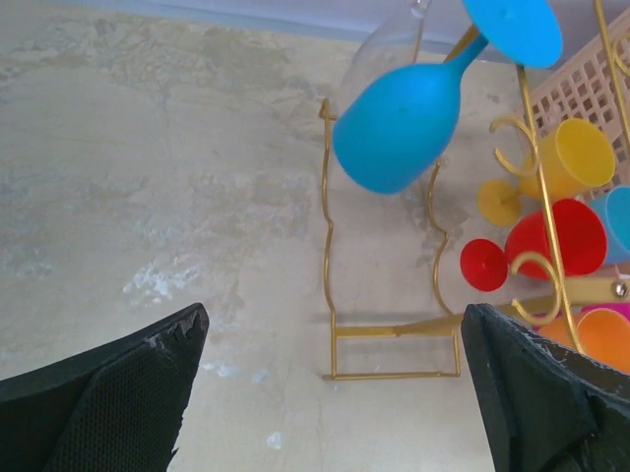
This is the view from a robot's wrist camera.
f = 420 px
If we only count the gripper's forward direction, how far is the orange cup @ (606, 333) from the fingertips in centimeters? Format: JSON
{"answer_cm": 14.6}
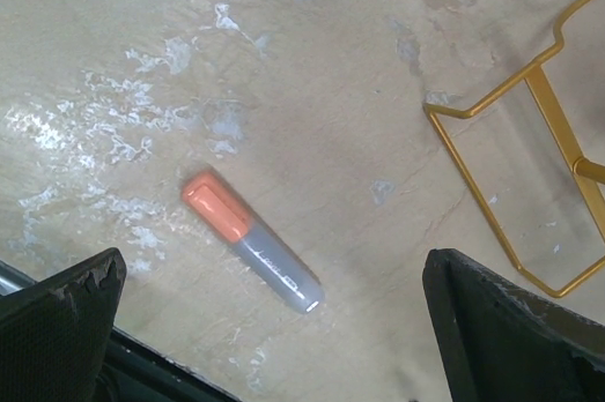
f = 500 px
If we only count the gripper's forward direction, how far is the marker @ (209, 198) from the fingertips in centimeters? Format: JSON
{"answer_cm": 10.8}
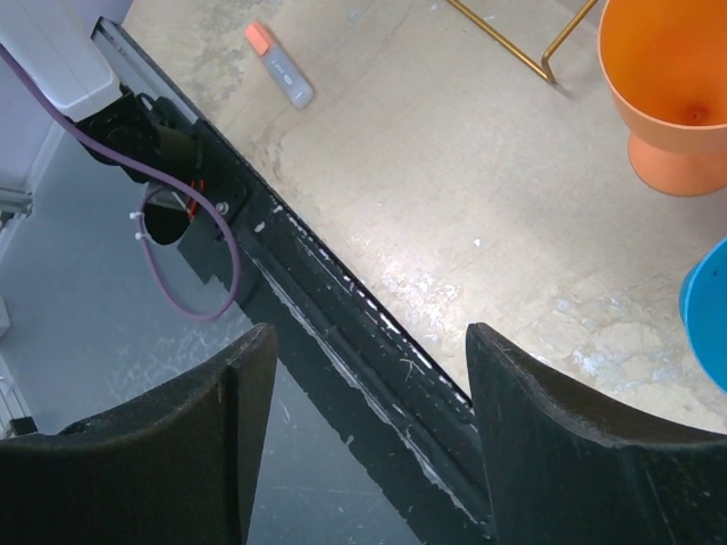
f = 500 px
If we only count the gripper's forward direction, how far is the orange cup @ (712, 63) from the fingertips in centimeters? Format: JSON
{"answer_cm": 16.3}
